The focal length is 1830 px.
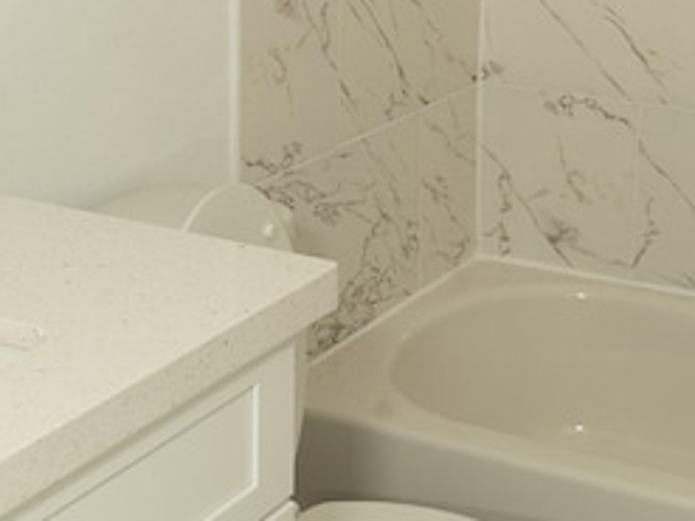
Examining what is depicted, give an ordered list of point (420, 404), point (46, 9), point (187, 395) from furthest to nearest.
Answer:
point (420, 404) → point (46, 9) → point (187, 395)

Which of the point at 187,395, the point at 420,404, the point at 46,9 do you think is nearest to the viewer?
the point at 187,395

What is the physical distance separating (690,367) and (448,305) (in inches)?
16.4

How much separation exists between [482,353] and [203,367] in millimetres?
1699

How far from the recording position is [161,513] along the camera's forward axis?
4.74 feet

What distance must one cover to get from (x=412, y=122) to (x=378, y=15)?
24 centimetres

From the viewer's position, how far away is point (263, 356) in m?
1.52

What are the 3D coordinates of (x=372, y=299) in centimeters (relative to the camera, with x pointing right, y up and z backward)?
(4, -6, -288)

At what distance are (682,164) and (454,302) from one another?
439 mm

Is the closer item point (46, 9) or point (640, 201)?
point (46, 9)

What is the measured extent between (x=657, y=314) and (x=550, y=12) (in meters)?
0.53

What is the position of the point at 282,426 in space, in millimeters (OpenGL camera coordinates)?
(-56, -143, -1596)

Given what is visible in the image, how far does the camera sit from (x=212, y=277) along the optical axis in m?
1.53

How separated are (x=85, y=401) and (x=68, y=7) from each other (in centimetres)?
89

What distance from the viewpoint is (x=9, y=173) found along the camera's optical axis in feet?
6.65

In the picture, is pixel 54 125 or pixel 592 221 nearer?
pixel 54 125

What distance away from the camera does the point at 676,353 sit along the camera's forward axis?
3078 mm

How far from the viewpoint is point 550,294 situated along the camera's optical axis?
3131 mm

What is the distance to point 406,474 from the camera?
8.59 ft

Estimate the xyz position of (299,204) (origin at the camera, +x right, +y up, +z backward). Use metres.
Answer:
(-0.07, 0.08, -2.63)

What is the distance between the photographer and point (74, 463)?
129 cm

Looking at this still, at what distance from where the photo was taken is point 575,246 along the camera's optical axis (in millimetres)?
3183
